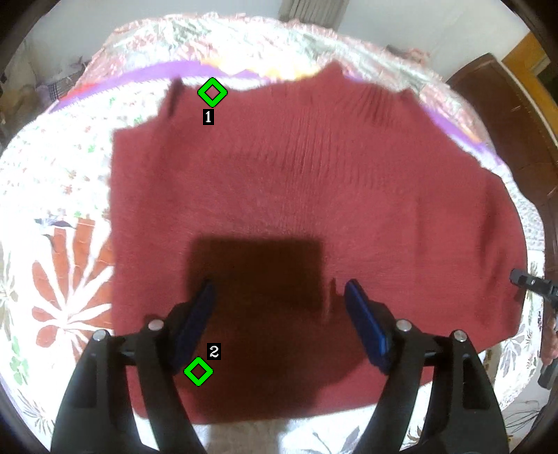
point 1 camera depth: 16.2cm
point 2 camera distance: 12.5cm
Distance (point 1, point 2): 23.5cm
